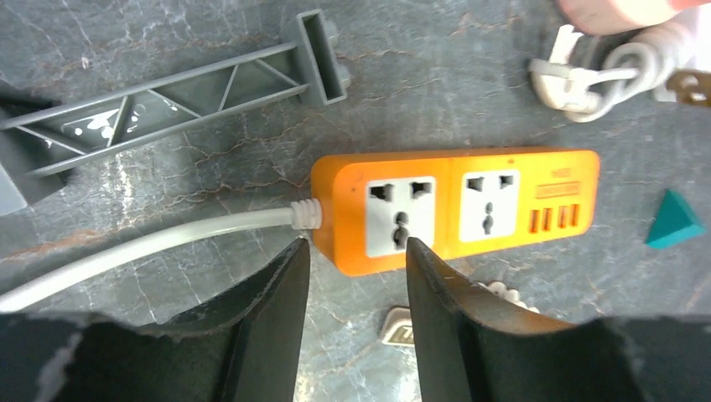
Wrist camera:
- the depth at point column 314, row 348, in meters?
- 0.191 meters
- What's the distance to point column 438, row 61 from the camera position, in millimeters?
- 183 millimeters
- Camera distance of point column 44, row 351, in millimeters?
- 33 millimeters
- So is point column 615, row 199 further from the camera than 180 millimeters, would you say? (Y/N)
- Y
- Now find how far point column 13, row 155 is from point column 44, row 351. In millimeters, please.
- 110 millimeters
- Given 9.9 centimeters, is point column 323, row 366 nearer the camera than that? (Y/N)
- N
